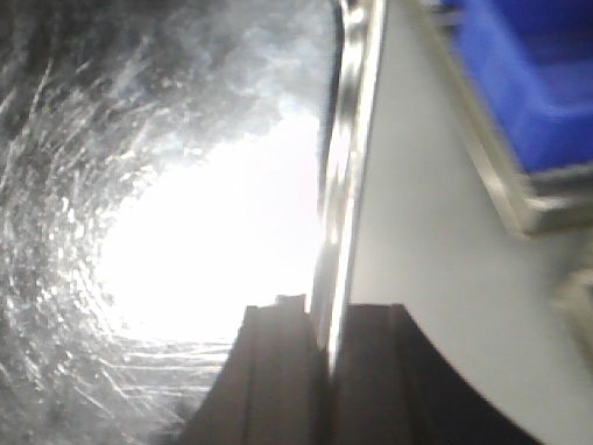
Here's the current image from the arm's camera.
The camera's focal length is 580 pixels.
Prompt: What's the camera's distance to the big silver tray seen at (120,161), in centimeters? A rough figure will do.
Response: It's 17 centimeters away.

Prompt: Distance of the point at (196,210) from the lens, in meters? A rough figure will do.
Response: Its depth is about 0.16 meters.

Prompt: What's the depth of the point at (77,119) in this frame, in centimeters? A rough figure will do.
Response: Maybe 18 centimeters.

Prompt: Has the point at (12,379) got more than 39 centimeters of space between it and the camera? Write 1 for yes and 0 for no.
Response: 0

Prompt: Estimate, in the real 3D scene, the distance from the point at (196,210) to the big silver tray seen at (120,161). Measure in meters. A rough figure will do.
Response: Somewhere around 0.03 meters.

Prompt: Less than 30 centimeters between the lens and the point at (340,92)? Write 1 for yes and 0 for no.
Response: 1

